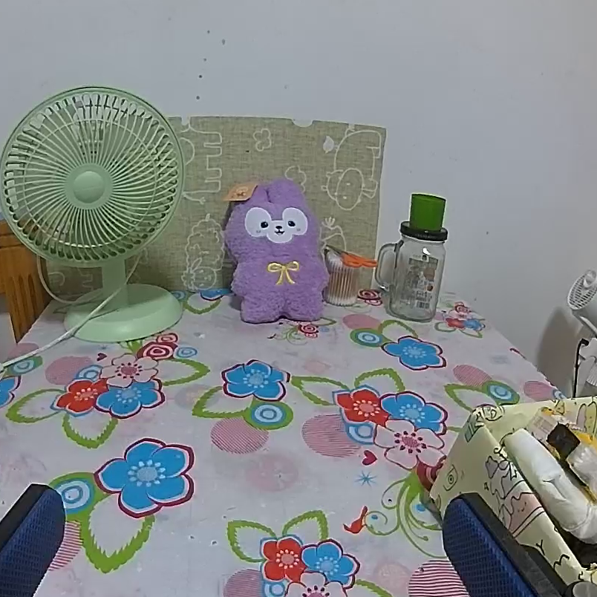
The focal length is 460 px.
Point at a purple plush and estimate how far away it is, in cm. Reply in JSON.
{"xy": [272, 233], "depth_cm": 62.9}
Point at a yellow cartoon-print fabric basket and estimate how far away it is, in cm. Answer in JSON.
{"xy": [483, 468], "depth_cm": 26.5}
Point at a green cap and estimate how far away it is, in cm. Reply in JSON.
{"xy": [425, 206], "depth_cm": 59.5}
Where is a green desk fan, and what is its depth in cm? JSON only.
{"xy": [90, 173], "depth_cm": 44.1}
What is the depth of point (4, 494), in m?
0.338
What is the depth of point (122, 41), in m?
0.556
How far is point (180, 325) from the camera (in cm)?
63.8
